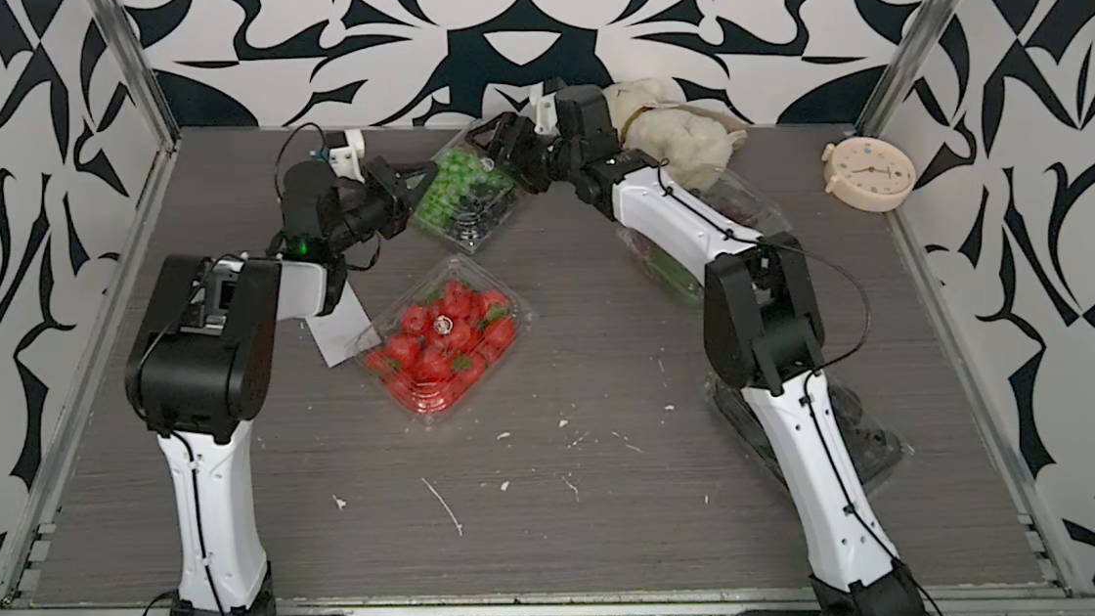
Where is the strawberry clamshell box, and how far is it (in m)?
(461, 328), 0.914 m
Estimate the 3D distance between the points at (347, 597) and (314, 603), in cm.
3.6
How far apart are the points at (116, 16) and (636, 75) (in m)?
0.789
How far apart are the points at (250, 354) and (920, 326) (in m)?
0.895
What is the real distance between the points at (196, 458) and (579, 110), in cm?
53.4
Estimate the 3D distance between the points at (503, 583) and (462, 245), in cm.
41.4
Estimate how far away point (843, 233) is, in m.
1.128
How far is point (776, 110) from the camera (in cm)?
125.3
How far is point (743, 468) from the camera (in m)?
0.878
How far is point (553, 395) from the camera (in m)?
0.941
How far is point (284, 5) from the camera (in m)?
1.092
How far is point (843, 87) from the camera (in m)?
1.212
